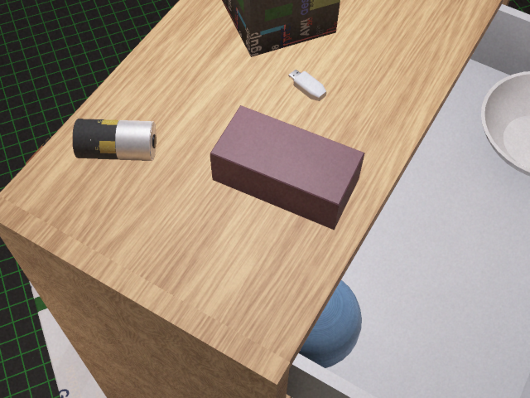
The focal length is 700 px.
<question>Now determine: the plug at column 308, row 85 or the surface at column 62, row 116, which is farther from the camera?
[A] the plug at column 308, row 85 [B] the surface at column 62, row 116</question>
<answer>[B] the surface at column 62, row 116</answer>
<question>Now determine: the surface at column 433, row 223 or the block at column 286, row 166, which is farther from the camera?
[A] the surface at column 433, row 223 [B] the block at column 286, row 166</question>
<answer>[A] the surface at column 433, row 223</answer>
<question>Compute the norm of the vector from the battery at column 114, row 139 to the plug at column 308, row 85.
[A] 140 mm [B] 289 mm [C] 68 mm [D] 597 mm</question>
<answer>[A] 140 mm</answer>
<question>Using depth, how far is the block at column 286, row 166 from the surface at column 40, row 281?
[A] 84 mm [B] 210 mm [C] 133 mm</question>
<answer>[B] 210 mm</answer>
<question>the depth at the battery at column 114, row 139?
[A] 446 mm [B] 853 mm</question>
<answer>[A] 446 mm</answer>
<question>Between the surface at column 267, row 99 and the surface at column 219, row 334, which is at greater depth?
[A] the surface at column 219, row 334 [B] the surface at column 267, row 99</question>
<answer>[B] the surface at column 267, row 99</answer>
